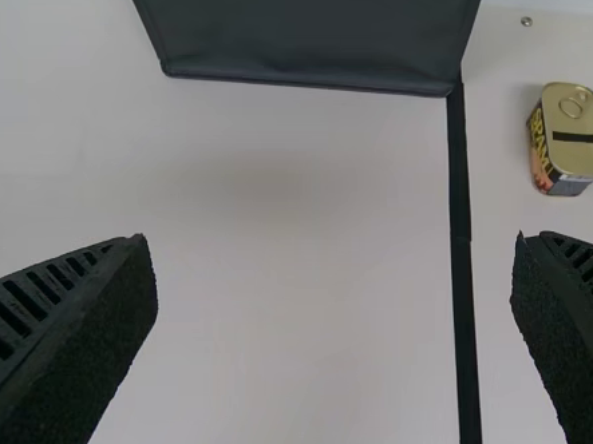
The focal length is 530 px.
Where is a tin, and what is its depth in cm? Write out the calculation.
Position in the image: (565, 122)
Edge pixels: (564, 83), (572, 195)
Size in pixels = sqrt((572 - 564)^2 + (195 - 83)^2) = 112 px
True size: about 10.9 cm
Depth = focal length * true size / size in pixels = 530 * 10.9 / 112 = 51.6 cm
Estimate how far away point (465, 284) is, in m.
0.457
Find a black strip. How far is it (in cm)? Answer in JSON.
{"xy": [458, 162], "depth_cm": 50.9}
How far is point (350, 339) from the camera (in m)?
0.430
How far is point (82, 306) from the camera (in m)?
0.086
